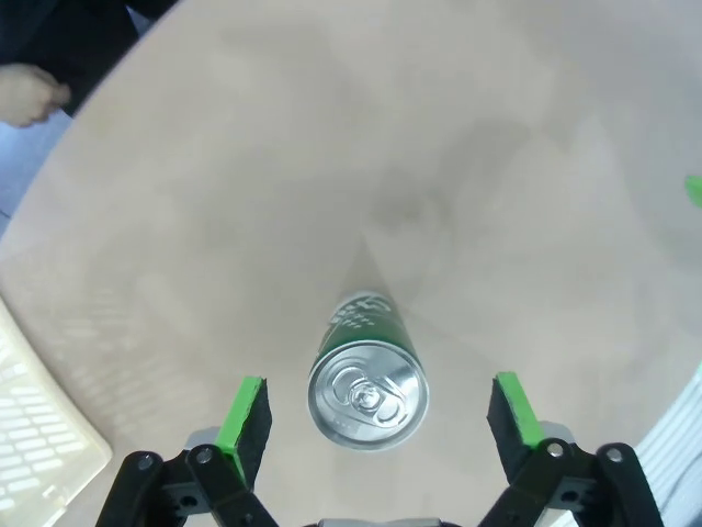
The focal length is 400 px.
depth of the surface at (483, 426)
Answer in cm.
Approx. 29.5 centimeters.
depth of the surface at (627, 194)
Answer in cm.
Approx. 27.4 centimeters.
depth of the surface at (271, 461)
Answer in cm.
Approx. 30.5 centimeters.
depth of the surface at (233, 335)
Answer in cm.
Approx. 29.4 centimeters.
